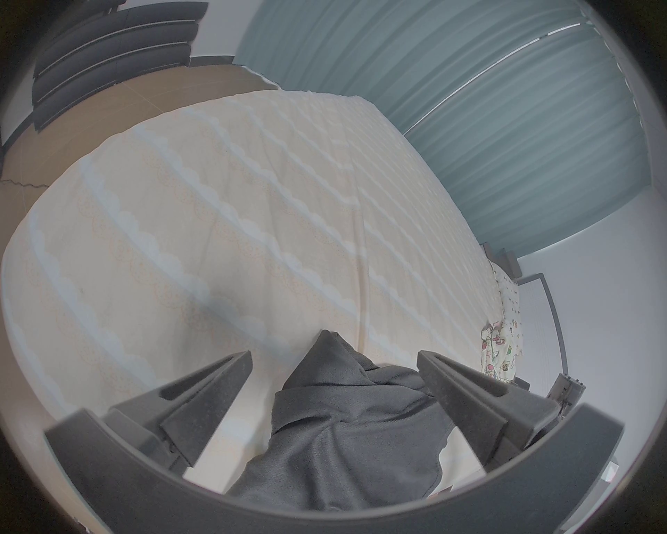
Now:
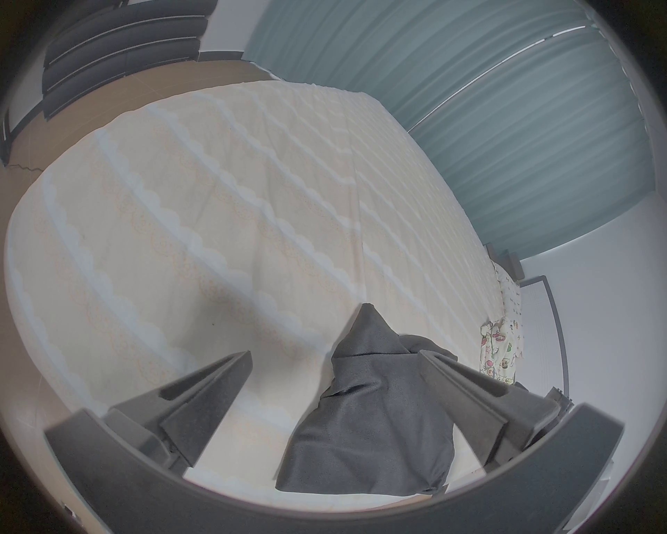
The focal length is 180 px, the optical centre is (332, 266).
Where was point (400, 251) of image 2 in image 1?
[403, 270]
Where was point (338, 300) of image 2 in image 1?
[348, 332]
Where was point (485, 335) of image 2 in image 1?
[485, 339]
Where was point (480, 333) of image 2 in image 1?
[481, 337]
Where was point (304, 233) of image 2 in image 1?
[311, 266]
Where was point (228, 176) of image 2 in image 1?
[228, 209]
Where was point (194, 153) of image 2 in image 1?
[190, 184]
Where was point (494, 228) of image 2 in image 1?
[491, 228]
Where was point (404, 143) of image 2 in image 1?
[401, 148]
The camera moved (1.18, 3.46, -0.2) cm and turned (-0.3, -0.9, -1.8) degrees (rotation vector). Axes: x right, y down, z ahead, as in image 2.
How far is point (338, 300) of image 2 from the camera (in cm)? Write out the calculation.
Same point in image 1: (348, 332)
Lens distortion: small
Without the rotation = (348, 332) rotated by (0.3, 0.9, 1.8) degrees = (349, 332)
Parallax in y = 332 - 300 = 32 px
Pixels from centre = 332 - 266 = 66 px
Depth = (focal length * move down - pixels from centre * move ahead) / parallax = (180 * 3.46 - 66 * (-0.2)) / 32 = (622.8 - (-13.2)) / 32 = 636 / 32 = 19.9 cm
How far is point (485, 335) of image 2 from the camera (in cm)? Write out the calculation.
Same point in image 1: (485, 339)
Lens distortion: too large to triangulate
Estimated depth ≈ 48.9 cm
